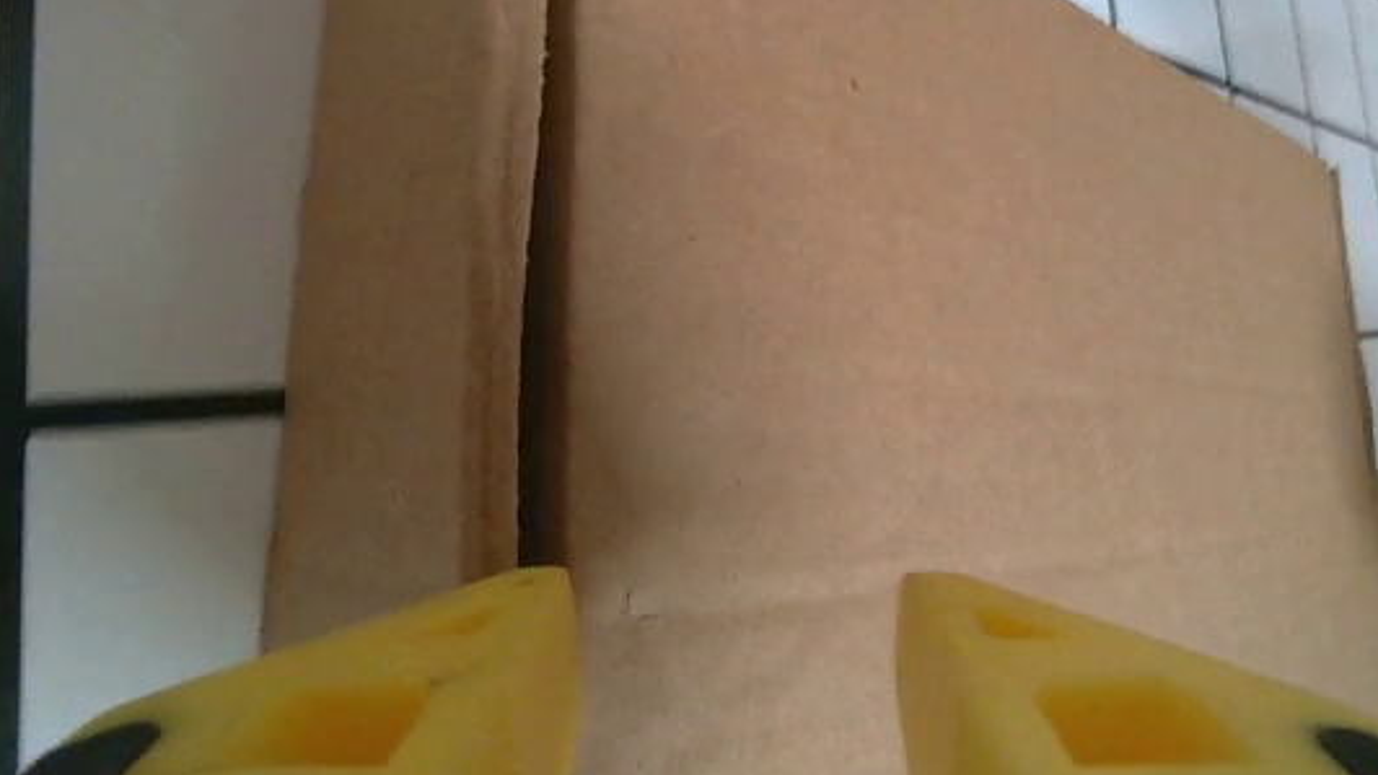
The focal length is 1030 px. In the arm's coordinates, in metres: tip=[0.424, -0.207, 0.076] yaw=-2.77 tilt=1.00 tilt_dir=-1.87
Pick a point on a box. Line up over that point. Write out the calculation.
Box: pixel (913, 278)
Spot straight below the gripper: (641, 611)
Gap right in the picture: about 0.048 m
Gap up in the picture: about 0.041 m
Picture right, in the arm's axes = (cos(yaw), sin(yaw)) = (cos(-2.77), sin(-2.77)) = (-0.932, -0.363)
Picture up, in the arm's axes = (-sin(yaw), cos(yaw)) = (0.363, -0.932)
Move = gap right * picture right + gap up * picture up = 0.048 * (-0.932, -0.363) + 0.041 * (0.363, -0.932) = (-0.030, -0.056) m
Goal = tip + move = (0.424, -0.207) + (-0.030, -0.056) = (0.394, -0.263) m
Distance to move = sqrt((-0.030)^2 + (-0.056)^2) = 0.064 m
Lined up already (within 0.02 m)? 0.064 >= 0.02, so no
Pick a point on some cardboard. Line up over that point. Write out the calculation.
Cardboard: pixel (400, 434)
Spot straight below the gripper: (641, 611)
Gap right in the picture: about -0.018 m
Gap up in the picture: about 0.017 m
Picture right, in the arm's axes = (cos(yaw), sin(yaw)) = (cos(-2.77), sin(-2.77)) = (-0.932, -0.363)
Picture up, in the arm's axes = (-sin(yaw), cos(yaw)) = (0.363, -0.932)
Move = gap right * picture right + gap up * picture up = -0.018 * (-0.932, -0.363) + 0.017 * (0.363, -0.932) = (0.023, -0.009) m
Goal = tip + move = (0.424, -0.207) + (0.023, -0.009) = (0.447, -0.216) m
Distance to move = sqrt(0.023^2 + (-0.009)^2) = 0.025 m
Lined up already (within 0.02 m)? 0.025 >= 0.02, so no
